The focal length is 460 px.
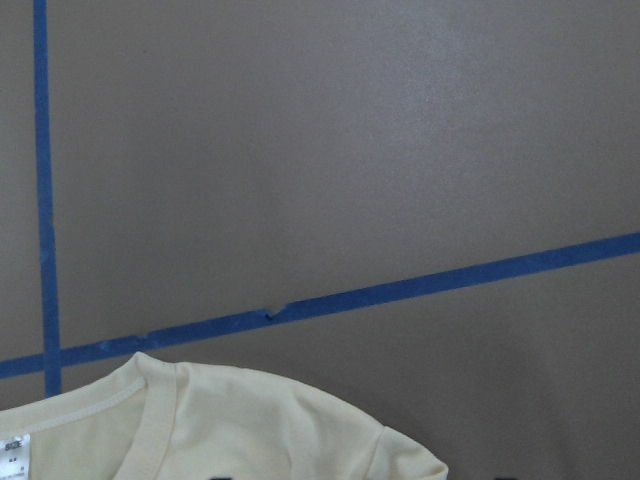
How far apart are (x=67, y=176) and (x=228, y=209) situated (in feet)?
0.358

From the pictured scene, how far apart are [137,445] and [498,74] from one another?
28.4cm

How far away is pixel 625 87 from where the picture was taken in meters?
0.254

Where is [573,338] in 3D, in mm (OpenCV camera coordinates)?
(124, 49, 228)

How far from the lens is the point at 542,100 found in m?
0.259

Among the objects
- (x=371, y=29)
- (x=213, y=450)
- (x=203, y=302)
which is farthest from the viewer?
(x=371, y=29)

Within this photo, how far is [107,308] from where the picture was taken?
265mm

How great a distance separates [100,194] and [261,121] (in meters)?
0.108

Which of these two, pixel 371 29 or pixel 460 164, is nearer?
pixel 460 164

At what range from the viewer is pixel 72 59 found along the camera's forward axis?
311mm

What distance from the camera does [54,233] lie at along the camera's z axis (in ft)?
0.922

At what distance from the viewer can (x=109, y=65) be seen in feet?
1.000

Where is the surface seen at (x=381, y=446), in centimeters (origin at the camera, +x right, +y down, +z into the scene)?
(2.9, 10.0, 22.2)

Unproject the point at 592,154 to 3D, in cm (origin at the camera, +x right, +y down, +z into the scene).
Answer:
(14.5, -4.5, 24.8)

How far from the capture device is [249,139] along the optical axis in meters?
0.278

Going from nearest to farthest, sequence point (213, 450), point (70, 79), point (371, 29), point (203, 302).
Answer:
1. point (213, 450)
2. point (203, 302)
3. point (371, 29)
4. point (70, 79)

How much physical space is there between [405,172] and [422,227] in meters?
0.033

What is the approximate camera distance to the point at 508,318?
234 millimetres

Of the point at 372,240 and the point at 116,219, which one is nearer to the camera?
the point at 372,240

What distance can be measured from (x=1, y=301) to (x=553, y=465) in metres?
0.313

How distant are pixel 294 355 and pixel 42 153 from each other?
0.683 feet

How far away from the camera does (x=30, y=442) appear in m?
0.251
